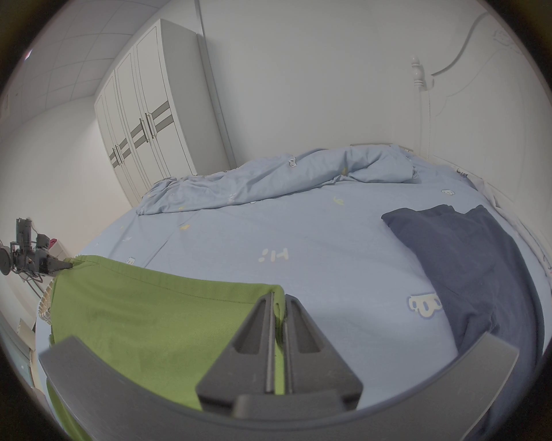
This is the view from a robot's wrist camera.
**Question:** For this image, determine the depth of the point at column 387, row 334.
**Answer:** It's about 0.106 meters away.

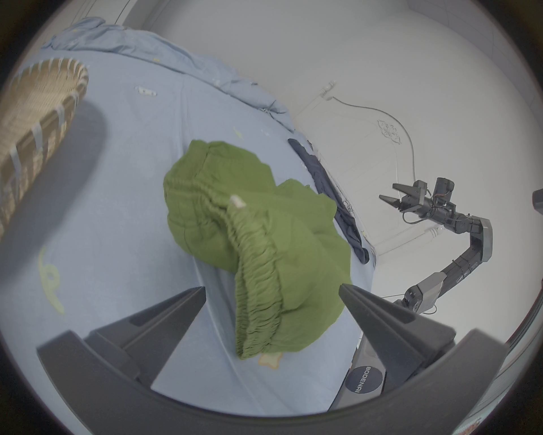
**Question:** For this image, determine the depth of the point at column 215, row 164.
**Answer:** It's about 0.175 meters away.

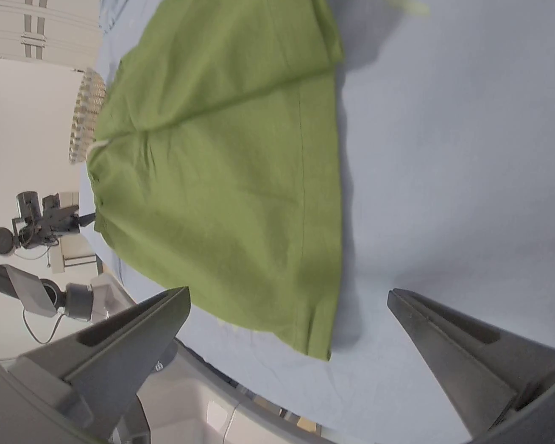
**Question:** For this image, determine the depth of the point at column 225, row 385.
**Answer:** It's about 0.208 meters away.

